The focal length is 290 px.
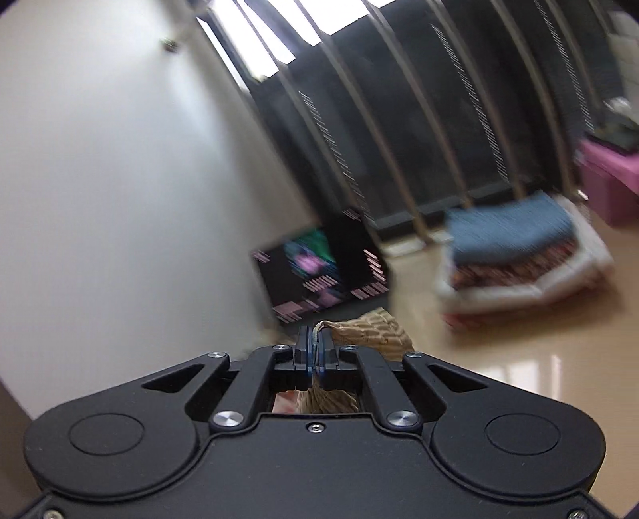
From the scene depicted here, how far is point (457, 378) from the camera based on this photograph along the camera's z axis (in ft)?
0.238

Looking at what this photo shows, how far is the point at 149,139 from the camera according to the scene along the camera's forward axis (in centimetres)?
56.7

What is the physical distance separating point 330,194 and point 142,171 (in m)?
0.483

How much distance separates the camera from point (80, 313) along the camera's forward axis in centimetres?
39.2

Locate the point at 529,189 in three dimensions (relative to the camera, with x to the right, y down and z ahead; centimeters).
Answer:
(49.1, -16.0, 53.1)

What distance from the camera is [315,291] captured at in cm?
64.9

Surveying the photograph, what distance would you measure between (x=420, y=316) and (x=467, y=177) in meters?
0.334

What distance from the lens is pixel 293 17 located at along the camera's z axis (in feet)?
1.848

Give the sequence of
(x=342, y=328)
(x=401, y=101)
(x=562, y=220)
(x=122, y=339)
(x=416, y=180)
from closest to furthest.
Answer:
(x=342, y=328) → (x=562, y=220) → (x=122, y=339) → (x=401, y=101) → (x=416, y=180)

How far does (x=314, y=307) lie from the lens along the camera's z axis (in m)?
0.654

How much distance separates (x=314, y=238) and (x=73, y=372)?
0.550m

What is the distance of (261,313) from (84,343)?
0.442m

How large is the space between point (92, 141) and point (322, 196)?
1.968ft

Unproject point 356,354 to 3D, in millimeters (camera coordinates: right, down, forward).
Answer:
(14, 31, 94)

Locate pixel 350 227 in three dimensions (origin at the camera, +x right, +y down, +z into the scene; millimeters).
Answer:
(75, -66, 602)

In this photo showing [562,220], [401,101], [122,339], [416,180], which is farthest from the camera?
[416,180]

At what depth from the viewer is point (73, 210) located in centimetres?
40.9

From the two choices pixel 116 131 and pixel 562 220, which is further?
pixel 116 131

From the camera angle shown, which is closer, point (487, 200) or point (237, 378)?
point (237, 378)

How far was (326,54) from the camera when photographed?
1.753ft

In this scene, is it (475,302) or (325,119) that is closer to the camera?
(475,302)

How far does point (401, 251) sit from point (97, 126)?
76.2 cm

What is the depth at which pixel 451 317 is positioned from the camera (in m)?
0.385
